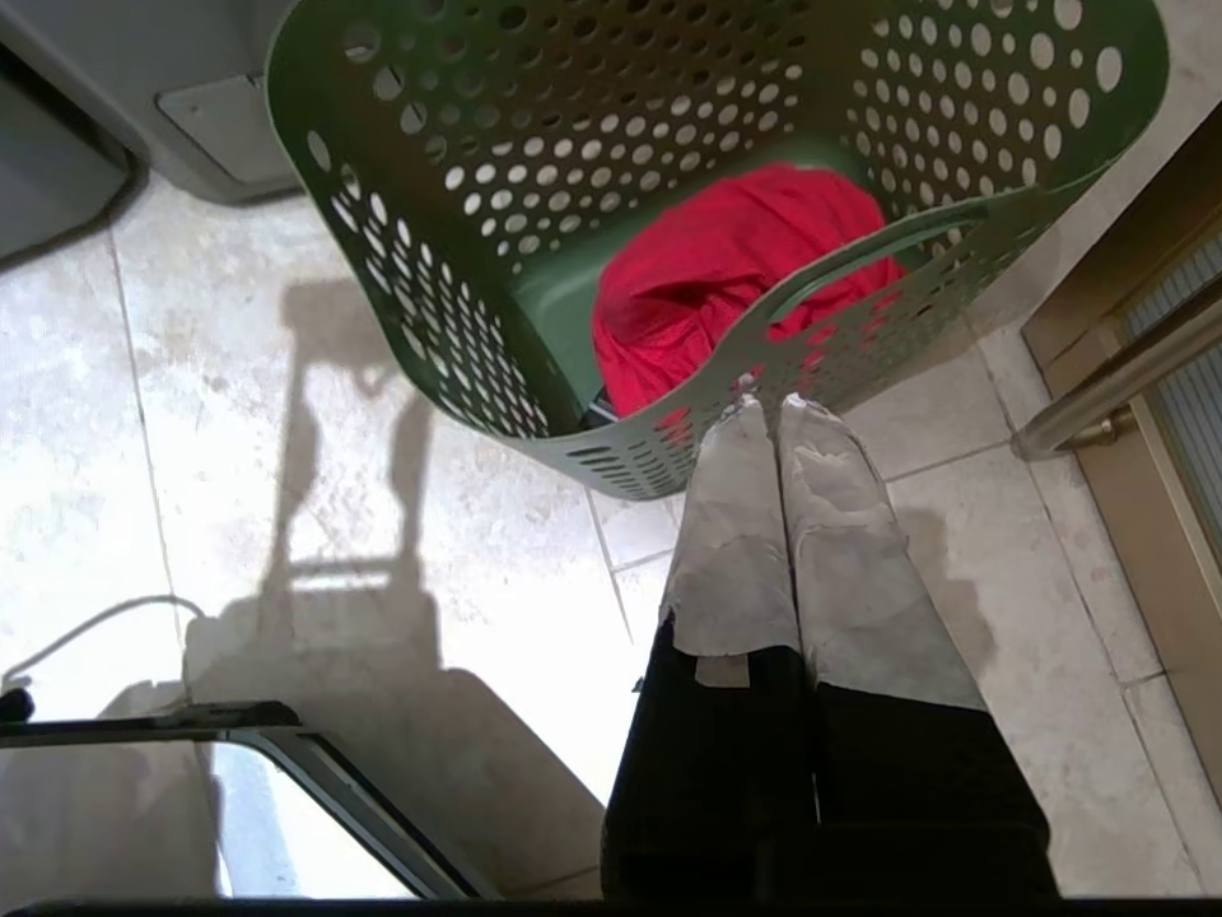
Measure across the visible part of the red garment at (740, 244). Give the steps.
True span ~ 23.8 cm
Edges: (596, 357), (834, 172)
Span in the image = sqrt((834 - 596)**2 + (357 - 172)**2) = 301 px
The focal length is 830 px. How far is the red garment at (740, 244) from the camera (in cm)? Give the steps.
Distance = focal length * true span / span in the image = 830 * 23.8 / 301 = 65.6 cm
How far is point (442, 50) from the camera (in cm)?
45.7
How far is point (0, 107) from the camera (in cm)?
57.9
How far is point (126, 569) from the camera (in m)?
0.64
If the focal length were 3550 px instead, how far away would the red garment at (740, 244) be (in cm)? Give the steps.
Distance = focal length * true span / span in the image = 3550 * 23.8 / 301 = 280.7 cm
